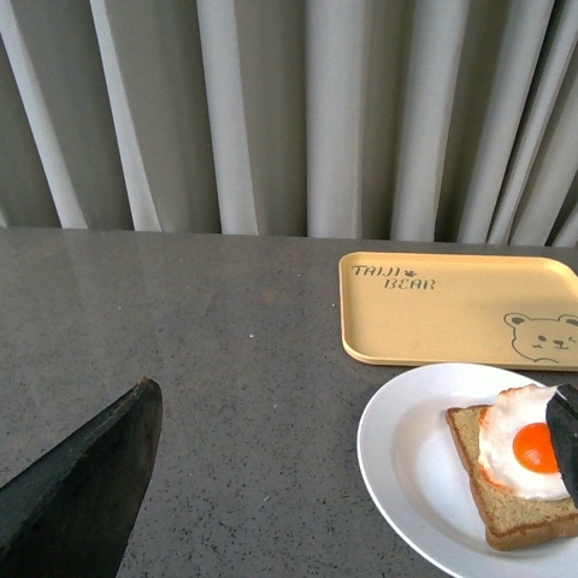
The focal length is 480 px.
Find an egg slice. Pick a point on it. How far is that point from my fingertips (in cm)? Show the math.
Where the fingertips would meet: at (349, 397), depth ~ 10.2 cm
Egg slice: at (518, 463), depth ~ 32.4 cm
Ahead = object depth - fingertip depth = 32.4 - 10.2 = 22.2 cm
Right of the fingertips ~ 13.4 cm
Down from the fingertips ~ 9.2 cm
Total distance = sqrt(ahead**2 + right**2 + down**2) = sqrt(22.2**2 + 13.4**2 + 9.2**2) = 27.5 cm
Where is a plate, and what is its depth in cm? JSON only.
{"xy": [417, 481], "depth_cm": 36.7}
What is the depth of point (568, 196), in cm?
69.2
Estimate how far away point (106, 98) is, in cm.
64.5
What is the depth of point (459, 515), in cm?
34.3
